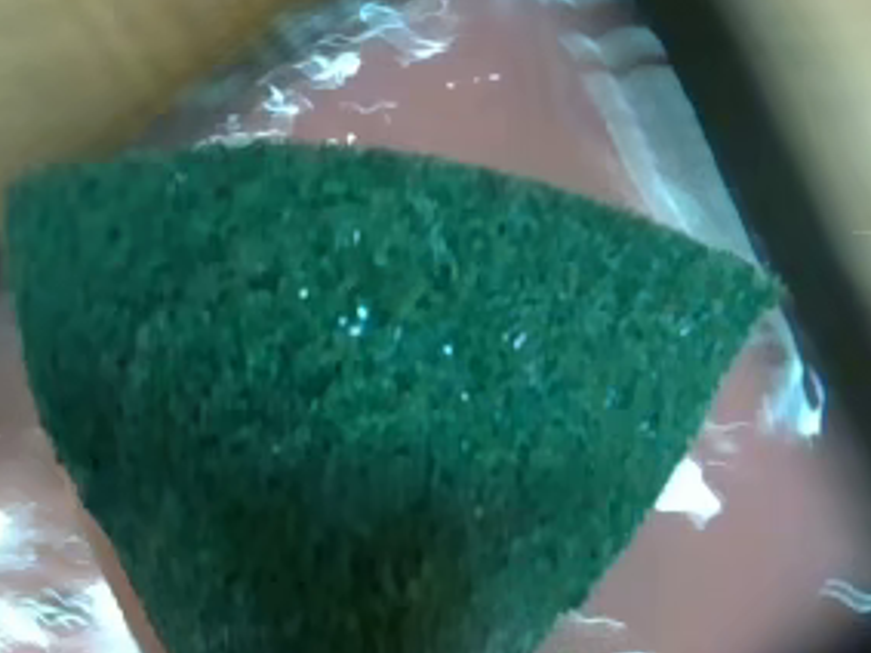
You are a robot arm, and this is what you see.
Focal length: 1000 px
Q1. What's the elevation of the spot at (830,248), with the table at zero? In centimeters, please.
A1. approximately 0.0cm

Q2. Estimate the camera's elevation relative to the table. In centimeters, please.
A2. approximately 19.4cm

